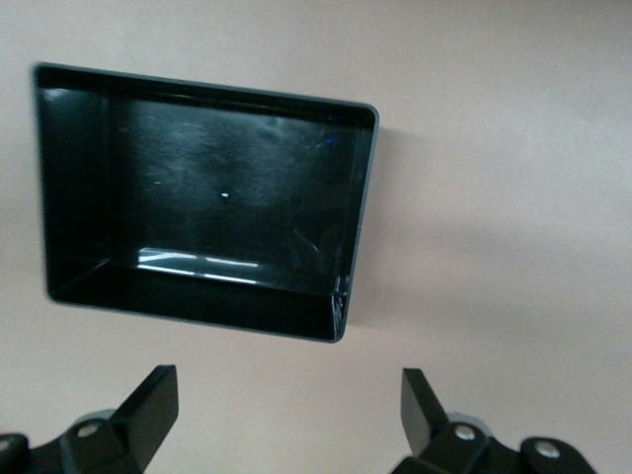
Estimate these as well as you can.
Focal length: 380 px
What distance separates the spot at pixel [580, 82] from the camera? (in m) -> About 0.422 metres.
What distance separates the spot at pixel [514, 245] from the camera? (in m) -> About 0.473 metres.
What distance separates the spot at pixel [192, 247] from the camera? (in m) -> About 0.494 metres.
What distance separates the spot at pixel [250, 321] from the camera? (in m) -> About 0.420 metres.
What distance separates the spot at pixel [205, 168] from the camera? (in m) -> About 0.465 metres.
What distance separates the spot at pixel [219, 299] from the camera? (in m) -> About 0.456 metres.
